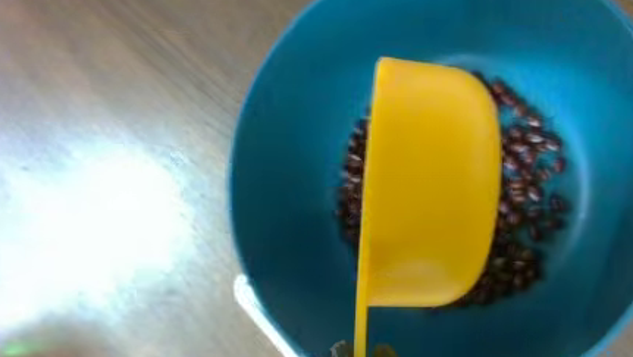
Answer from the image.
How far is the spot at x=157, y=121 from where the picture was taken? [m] 0.379 m.
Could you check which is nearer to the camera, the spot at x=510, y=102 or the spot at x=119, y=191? The spot at x=510, y=102.
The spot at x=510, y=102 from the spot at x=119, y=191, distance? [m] 0.303 m.
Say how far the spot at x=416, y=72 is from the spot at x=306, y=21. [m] 0.109 m.
